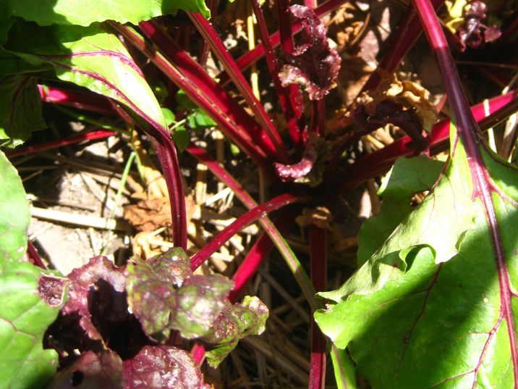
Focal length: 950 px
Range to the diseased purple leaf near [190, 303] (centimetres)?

around 40.0 centimetres

